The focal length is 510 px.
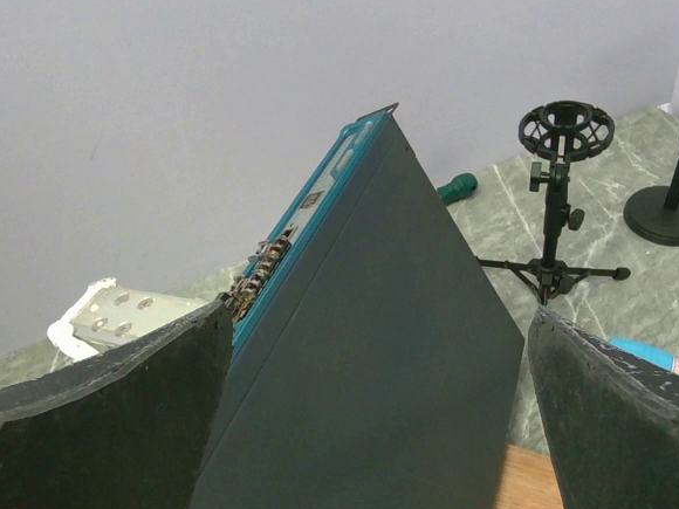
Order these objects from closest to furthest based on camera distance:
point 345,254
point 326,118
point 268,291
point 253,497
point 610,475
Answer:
point 610,475 → point 253,497 → point 268,291 → point 345,254 → point 326,118

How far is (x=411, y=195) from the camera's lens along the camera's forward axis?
39.2cm

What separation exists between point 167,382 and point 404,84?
615 millimetres

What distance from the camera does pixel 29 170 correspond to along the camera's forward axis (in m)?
0.583

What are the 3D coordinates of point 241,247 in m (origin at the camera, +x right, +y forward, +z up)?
(-0.134, 0.729, 0.010)

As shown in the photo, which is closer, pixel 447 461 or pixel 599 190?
pixel 447 461

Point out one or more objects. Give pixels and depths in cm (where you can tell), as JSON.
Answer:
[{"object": "dark binder", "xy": [375, 356], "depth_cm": 32.7}, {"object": "empty ring mount", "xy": [563, 130]}]

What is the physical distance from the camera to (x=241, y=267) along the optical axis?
73.6 cm

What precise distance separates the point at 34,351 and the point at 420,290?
561mm

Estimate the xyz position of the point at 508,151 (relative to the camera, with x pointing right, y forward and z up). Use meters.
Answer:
(0.272, 0.783, 0.165)

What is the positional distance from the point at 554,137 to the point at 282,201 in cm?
36.8

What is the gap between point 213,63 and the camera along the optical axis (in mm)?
572

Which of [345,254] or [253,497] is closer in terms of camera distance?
[253,497]

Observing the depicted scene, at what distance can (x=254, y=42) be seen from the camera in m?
0.572

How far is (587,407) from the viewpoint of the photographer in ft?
0.329

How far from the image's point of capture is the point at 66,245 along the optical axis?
0.646 m

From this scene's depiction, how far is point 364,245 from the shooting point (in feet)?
1.109

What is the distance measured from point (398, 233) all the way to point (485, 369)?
0.162 m
